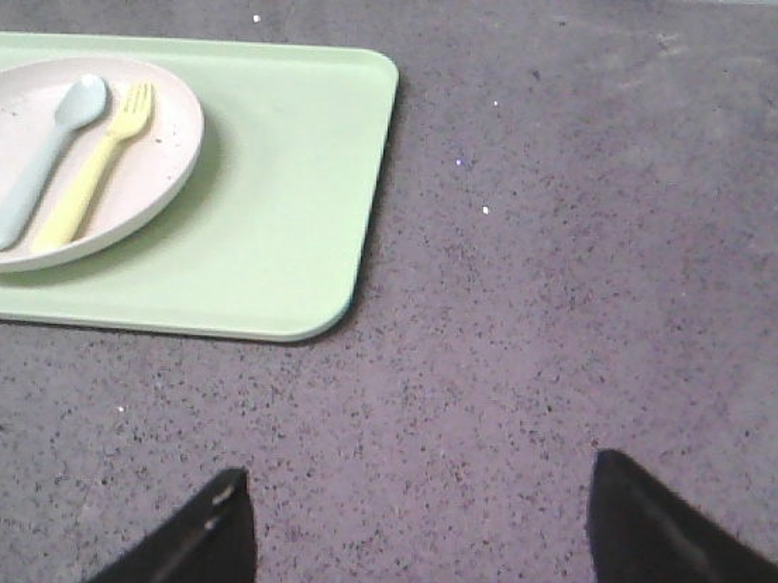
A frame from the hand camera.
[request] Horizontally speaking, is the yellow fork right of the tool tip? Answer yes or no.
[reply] No.
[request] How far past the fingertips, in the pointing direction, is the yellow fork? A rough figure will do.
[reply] The yellow fork is 30 cm ahead.
